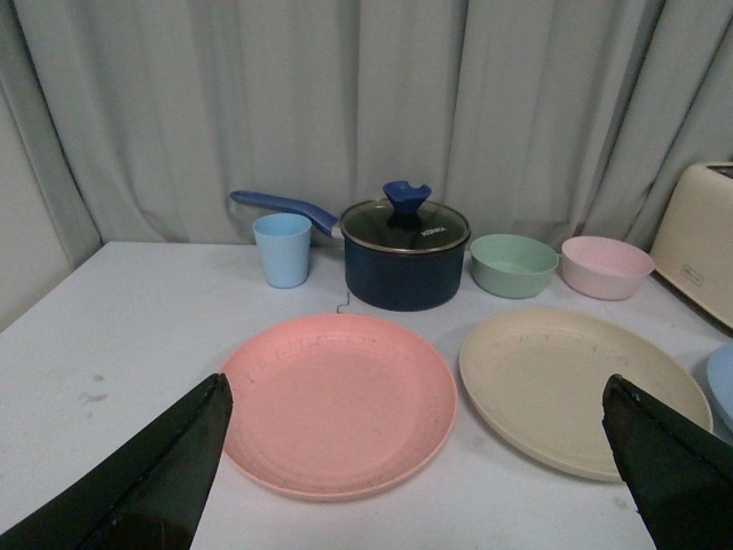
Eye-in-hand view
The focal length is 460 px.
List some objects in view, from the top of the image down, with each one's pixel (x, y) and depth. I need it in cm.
- gray curtain: [551, 122]; 60.6 cm
- gray curtain: [78, 235]; 67.3 cm
- blue cup: [282, 240]; 57.8 cm
- beige toaster: [692, 249]; 59.8 cm
- green bowl: [503, 265]; 68.6 cm
- dark blue saucepan: [455, 266]; 57.7 cm
- pink bowl: [603, 268]; 68.1 cm
- beige plate: [538, 378]; 47.4 cm
- pink plate: [329, 407]; 43.9 cm

